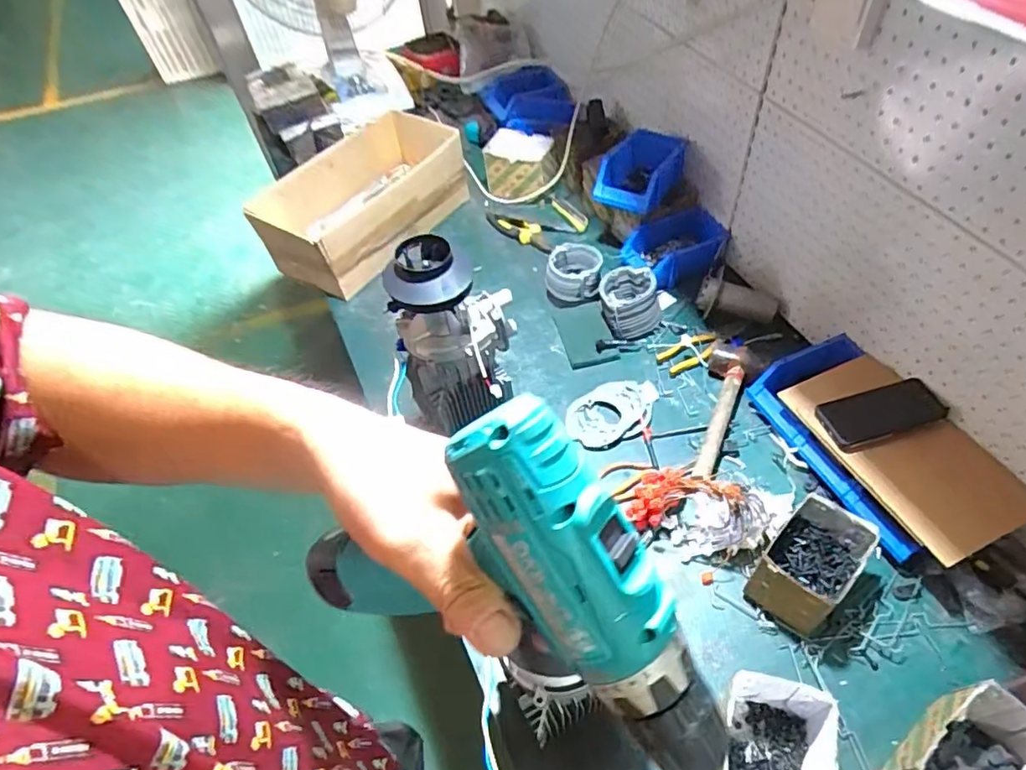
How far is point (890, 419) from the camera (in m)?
0.799
